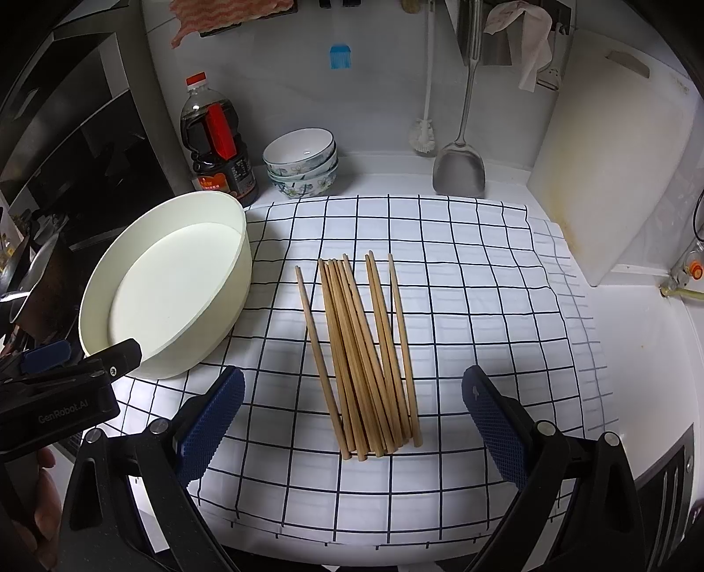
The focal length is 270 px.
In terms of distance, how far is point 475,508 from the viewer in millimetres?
178

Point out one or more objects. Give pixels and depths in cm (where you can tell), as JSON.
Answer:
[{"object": "white worktop", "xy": [638, 352]}, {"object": "white cutting board", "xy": [616, 154]}, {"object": "tub", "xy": [238, 282], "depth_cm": 27.1}, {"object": "steel spatula", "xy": [460, 170], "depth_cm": 37.4}]

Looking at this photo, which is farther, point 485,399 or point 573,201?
point 573,201

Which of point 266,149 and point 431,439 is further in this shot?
point 266,149

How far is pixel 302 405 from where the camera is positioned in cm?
25.2

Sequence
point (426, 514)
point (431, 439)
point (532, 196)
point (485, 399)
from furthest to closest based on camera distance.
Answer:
point (532, 196) → point (431, 439) → point (426, 514) → point (485, 399)

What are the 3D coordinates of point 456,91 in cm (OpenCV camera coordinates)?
(17.2, -35.1, 33.0)

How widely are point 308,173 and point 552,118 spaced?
472mm

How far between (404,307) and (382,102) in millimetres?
349

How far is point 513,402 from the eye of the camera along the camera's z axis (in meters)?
0.076

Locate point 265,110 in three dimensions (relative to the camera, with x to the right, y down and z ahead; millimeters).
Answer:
(-155, -334, 372)

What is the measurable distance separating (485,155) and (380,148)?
0.210 m

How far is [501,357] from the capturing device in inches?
10.61

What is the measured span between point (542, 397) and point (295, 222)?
0.405m

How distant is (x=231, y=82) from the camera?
0.315m

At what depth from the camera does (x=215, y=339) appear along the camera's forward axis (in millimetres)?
267

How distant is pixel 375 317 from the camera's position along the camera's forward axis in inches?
11.94

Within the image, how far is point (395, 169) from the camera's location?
0.472 metres
